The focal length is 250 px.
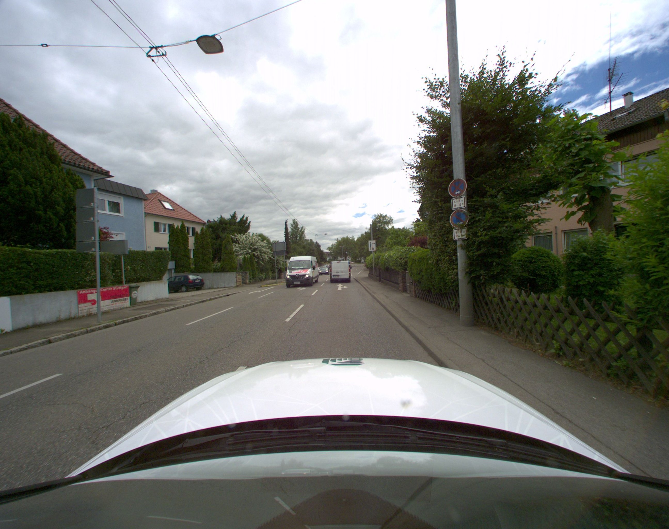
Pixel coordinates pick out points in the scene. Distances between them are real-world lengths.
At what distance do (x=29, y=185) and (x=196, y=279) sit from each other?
42.7 ft

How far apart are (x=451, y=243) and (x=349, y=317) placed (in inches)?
131

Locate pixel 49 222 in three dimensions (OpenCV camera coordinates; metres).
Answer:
(-10.19, -1.42, 8.80)

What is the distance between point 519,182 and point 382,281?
12718 mm

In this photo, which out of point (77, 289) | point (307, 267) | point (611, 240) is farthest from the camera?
point (307, 267)

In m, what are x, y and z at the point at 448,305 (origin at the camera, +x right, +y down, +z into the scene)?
(3.08, 1.19, 7.07)

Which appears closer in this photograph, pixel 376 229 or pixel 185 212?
pixel 185 212

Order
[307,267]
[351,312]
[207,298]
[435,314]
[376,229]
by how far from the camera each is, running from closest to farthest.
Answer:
[435,314] → [351,312] → [207,298] → [307,267] → [376,229]

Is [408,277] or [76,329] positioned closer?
[76,329]

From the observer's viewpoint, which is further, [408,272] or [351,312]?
[408,272]

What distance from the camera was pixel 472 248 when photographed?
521cm

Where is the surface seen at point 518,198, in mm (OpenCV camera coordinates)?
(4068, -1438, 5683)

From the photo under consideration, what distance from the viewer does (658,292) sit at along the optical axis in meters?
2.30

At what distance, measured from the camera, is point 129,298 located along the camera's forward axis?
10652mm

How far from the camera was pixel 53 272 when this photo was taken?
7.88m

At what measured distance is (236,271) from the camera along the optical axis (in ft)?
73.8

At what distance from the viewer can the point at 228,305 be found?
10431 millimetres

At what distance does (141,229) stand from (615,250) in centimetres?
2644

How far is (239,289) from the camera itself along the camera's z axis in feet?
62.4

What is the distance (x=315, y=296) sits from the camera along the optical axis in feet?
40.8

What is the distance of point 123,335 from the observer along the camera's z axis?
240 inches

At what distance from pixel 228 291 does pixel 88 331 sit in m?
9.85

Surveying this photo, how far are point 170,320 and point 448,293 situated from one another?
332 inches
